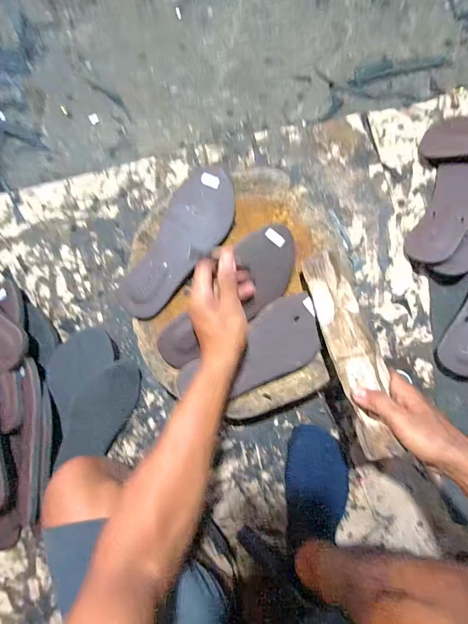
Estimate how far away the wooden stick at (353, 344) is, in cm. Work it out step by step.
Opposite edges: (320, 252), (392, 458)
Actual span ~ 27.4 cm
Apparent span = sqrt((392 - 320)**2 + (458 - 252)**2) = 218 px
Focal length ~ 330 px
Distance from the camera = focal length * actual span / apparent span = 330 * 27.4 / 218 = 41.5 cm
